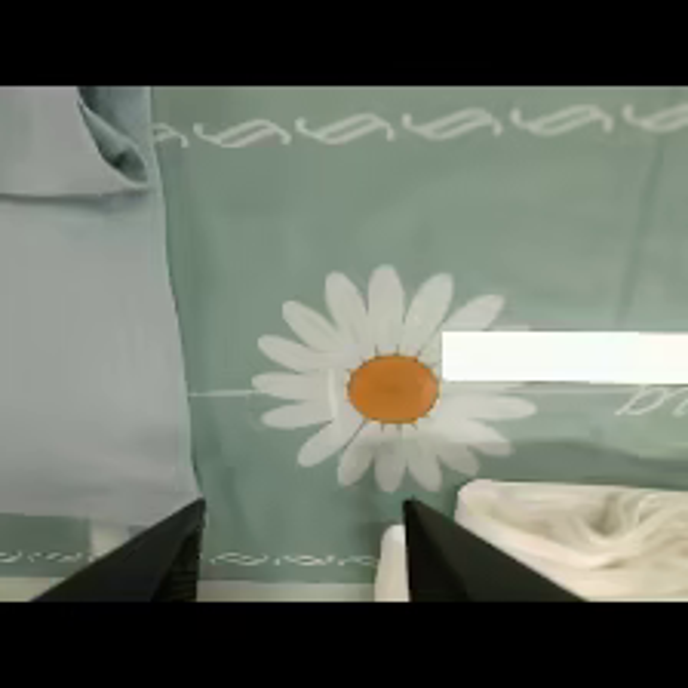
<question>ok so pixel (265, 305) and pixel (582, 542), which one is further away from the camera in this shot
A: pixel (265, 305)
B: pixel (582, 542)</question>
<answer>B</answer>
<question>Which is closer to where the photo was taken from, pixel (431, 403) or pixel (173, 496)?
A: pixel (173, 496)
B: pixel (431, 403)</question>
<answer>B</answer>
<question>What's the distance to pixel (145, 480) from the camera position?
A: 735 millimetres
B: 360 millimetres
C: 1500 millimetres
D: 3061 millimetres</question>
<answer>B</answer>
